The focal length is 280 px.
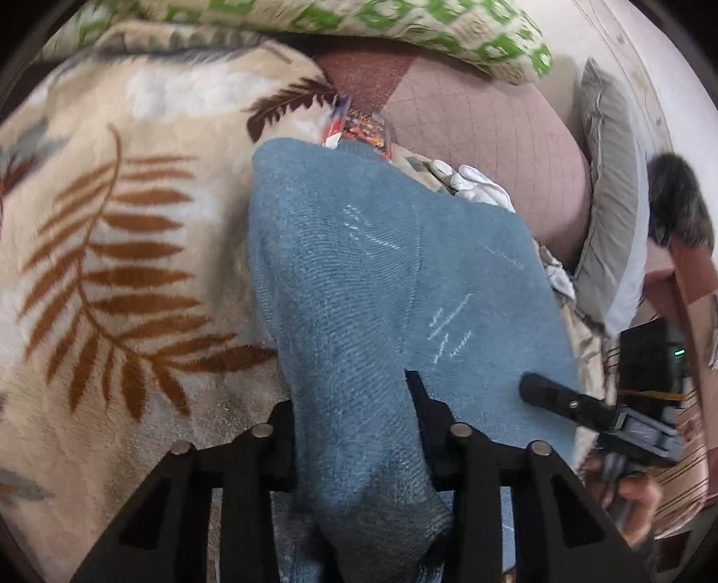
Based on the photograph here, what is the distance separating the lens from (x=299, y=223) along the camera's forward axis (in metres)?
0.104

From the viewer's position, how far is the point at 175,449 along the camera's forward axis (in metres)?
0.064

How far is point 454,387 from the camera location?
0.137 m

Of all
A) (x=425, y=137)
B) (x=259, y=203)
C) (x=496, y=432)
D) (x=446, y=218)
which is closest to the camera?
(x=259, y=203)

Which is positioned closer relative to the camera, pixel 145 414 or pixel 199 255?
pixel 145 414

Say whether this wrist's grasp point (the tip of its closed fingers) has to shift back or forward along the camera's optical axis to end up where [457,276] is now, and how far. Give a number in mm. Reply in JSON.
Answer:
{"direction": "forward", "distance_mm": 39}

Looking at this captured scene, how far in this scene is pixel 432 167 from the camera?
285 millimetres

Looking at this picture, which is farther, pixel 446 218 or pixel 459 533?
pixel 446 218

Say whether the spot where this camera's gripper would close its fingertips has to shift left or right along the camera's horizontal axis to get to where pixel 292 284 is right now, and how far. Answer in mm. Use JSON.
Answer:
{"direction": "left", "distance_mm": 23}

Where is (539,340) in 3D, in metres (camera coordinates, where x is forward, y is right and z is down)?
(0.183, 0.143, 0.024)

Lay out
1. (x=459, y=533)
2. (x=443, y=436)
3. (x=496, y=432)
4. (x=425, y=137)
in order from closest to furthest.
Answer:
(x=459, y=533)
(x=443, y=436)
(x=496, y=432)
(x=425, y=137)

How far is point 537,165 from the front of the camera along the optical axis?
30.3 cm

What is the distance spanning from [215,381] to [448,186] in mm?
303

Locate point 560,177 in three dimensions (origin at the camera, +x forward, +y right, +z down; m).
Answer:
(0.318, 0.325, -0.211)

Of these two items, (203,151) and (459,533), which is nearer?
(459,533)

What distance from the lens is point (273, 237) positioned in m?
0.102

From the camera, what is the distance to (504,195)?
320 mm

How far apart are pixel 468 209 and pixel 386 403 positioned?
20.7 cm

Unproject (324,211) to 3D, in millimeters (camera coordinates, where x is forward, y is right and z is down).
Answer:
(115, -14, -43)

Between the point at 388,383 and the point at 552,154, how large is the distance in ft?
1.443

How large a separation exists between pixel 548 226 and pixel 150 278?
52.0cm

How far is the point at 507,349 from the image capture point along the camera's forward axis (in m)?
0.165

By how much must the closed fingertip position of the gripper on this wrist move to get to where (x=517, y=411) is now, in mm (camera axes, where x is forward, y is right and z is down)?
(16, 102, 31)

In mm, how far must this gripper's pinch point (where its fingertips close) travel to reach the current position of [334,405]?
54

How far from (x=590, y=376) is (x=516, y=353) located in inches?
17.62

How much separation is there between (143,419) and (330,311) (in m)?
0.094

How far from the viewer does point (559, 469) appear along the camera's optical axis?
5.4 cm
